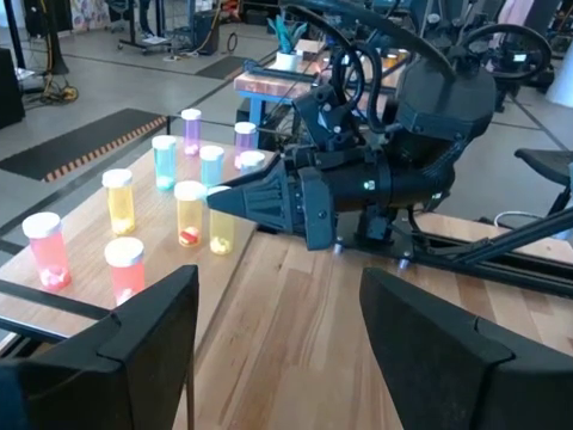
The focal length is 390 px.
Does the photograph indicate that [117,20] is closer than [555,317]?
No

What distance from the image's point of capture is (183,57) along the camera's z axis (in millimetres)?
5461

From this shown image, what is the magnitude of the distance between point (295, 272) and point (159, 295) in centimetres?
51.8

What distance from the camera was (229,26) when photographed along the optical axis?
21.010 ft

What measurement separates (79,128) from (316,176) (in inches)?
133.32

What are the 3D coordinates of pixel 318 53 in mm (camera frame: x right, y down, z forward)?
(169, -891, 2156)

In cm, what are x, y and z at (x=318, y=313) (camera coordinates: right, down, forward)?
(4.1, 13.3, 52.9)

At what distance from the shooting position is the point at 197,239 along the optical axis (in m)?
0.380

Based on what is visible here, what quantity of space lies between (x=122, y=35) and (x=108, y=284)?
275.89 inches

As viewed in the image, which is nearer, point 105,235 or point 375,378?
point 105,235

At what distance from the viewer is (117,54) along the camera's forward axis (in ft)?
17.447

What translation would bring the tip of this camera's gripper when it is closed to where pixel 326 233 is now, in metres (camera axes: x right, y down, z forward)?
(0.032, -0.005, 0.217)

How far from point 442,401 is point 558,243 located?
820 mm

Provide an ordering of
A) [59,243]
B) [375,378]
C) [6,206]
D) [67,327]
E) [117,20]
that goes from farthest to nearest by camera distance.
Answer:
1. [117,20]
2. [6,206]
3. [375,378]
4. [59,243]
5. [67,327]

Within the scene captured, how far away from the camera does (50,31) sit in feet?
13.349

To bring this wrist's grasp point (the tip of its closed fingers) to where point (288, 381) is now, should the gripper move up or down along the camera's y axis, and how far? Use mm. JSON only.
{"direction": "down", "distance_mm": 167}

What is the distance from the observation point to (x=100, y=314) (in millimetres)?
250

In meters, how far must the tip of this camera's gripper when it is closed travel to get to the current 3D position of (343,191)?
0.242

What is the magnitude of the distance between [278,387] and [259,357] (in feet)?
0.143

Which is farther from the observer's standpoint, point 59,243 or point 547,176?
point 547,176

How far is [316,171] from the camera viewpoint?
13.17 inches

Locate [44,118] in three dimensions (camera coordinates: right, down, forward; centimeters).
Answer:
(-214.7, -85.6, 324.2)

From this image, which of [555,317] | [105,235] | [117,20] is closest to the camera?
[105,235]

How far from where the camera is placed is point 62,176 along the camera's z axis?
8.003 ft

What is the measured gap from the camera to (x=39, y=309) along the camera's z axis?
284 millimetres

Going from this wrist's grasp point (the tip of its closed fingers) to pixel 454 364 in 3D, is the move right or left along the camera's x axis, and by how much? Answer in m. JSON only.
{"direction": "right", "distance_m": 0.029}

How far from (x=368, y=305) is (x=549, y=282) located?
0.653 metres
